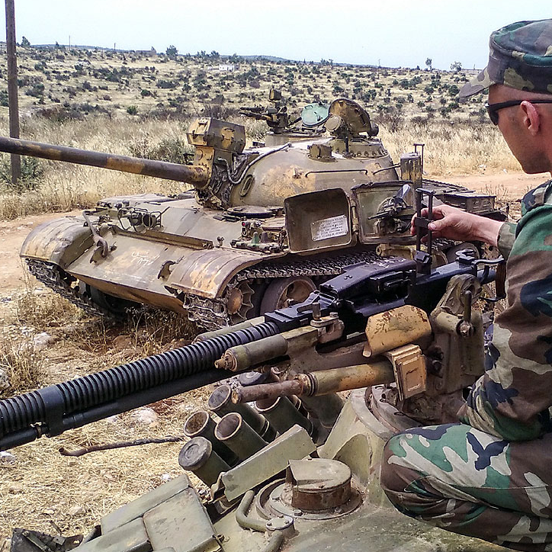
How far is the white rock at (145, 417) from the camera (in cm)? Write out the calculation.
Opposite edges: (131, 416), (159, 416)
Physical span ≈ 21.8 cm
Span in the image = 159 − 131 = 28 px
Focal length ≈ 790 px
Depth = focal length × physical span / span in the image = 790 × 21.8 / 28 = 615.1 cm
